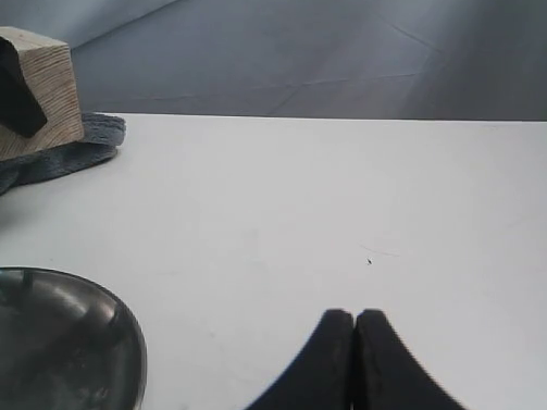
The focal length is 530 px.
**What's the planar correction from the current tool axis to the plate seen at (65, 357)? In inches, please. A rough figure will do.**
It's 7 in left and 5 in down.

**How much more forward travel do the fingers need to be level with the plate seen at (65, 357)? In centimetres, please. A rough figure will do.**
Looks like 18 cm.

